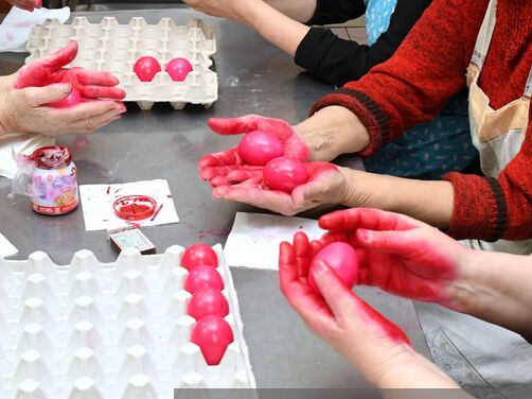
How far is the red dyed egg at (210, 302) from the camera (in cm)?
146.8
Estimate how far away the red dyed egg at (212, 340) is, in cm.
140.2
